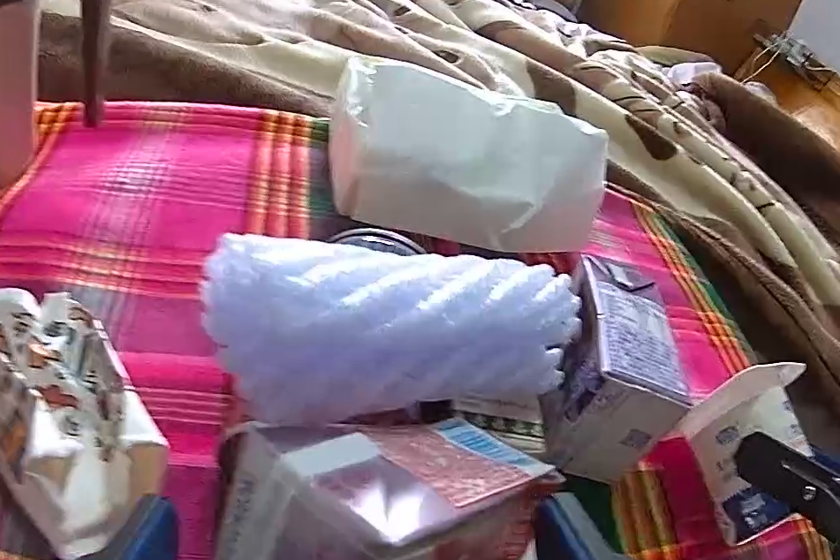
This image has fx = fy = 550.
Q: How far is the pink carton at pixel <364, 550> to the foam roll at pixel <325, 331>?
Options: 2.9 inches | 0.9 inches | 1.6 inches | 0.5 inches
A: 1.6 inches
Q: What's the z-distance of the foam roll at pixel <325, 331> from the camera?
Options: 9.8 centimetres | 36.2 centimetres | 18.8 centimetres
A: 9.8 centimetres
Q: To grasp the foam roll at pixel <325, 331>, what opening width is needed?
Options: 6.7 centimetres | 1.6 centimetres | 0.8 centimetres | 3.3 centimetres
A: 3.3 centimetres
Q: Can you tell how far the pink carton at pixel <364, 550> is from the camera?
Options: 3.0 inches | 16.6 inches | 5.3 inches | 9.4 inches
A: 3.0 inches
